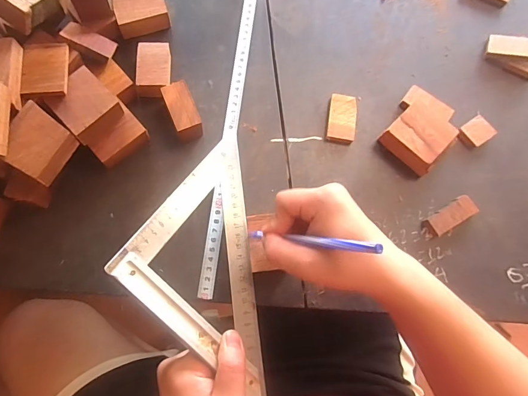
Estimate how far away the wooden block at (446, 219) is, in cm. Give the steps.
Edge pixels: (427, 232), (473, 202)
True size: about 5.9 cm
Size in the image = sqrt((473 - 427)^2 + (232 - 202)^2) = 55 px
Focal length: about 370 px
Depth = focal length * true size / size in the image = 370 * 5.9 / 55 = 39.7 cm
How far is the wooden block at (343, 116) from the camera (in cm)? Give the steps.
Edge pixels: (345, 94), (338, 143)
True size: about 5.6 cm
Size in the image = sqrt((345 - 338)^2 + (143 - 94)^2) = 49 px
Depth = focal length * true size / size in the image = 370 * 5.6 / 49 = 42.3 cm
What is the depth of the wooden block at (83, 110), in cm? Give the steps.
Edge pixels: (72, 73), (116, 119)
True size: about 6.8 cm
Size in the image = sqrt((116 - 72)^2 + (119 - 73)^2) = 64 px
Depth = focal length * true size / size in the image = 370 * 6.8 / 64 = 39.3 cm
